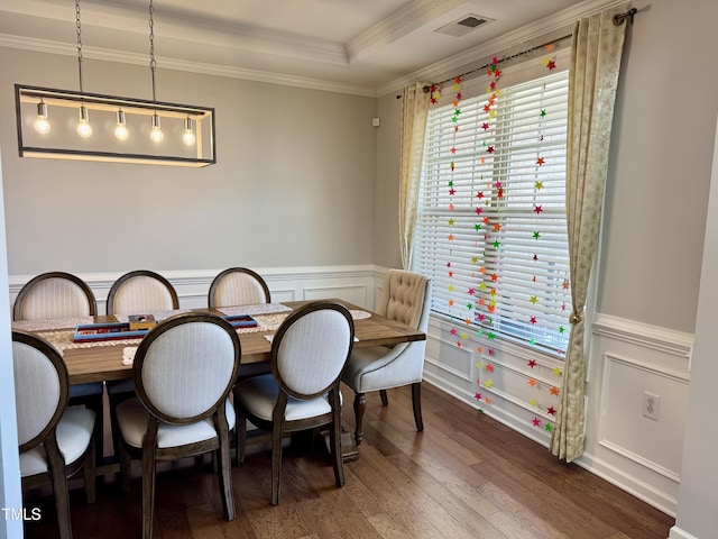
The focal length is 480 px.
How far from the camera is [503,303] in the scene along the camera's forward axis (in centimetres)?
345

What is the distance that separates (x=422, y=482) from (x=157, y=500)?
1382 millimetres

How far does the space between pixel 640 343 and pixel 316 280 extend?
296 centimetres

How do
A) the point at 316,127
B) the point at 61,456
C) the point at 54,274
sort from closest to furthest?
1. the point at 61,456
2. the point at 54,274
3. the point at 316,127

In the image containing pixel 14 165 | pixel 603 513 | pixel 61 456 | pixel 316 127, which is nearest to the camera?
pixel 61 456

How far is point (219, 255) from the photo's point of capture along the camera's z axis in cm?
435

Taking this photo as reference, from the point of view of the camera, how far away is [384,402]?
3.71 meters

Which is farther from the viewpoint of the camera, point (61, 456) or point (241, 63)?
point (241, 63)

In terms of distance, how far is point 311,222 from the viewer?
15.5 feet

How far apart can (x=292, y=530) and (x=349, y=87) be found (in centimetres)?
388

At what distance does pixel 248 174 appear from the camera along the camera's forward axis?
14.4ft

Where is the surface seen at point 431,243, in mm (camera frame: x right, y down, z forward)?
(625, -228, 4176)

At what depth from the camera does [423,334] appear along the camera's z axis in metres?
2.92

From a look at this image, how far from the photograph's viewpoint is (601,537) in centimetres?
224

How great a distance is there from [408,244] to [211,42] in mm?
2250

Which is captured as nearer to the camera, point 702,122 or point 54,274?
point 702,122

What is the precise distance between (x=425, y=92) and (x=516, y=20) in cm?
107

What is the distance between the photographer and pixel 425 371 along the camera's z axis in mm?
4320

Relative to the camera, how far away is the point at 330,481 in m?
2.66

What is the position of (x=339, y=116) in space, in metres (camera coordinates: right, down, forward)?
(-0.19, -1.50, 4.73)

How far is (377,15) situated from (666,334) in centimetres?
271

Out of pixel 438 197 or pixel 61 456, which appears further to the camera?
pixel 438 197

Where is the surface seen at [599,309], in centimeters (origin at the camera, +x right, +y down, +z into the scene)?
(137, 23, 276)
